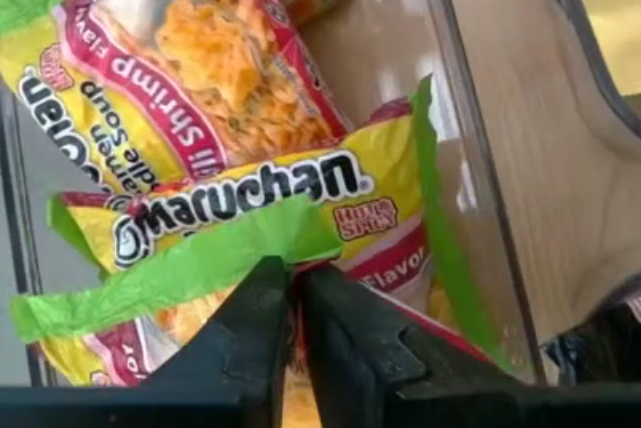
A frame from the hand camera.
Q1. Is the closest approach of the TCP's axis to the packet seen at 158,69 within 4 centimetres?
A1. no

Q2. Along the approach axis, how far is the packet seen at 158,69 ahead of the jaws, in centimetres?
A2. 7.5 centimetres

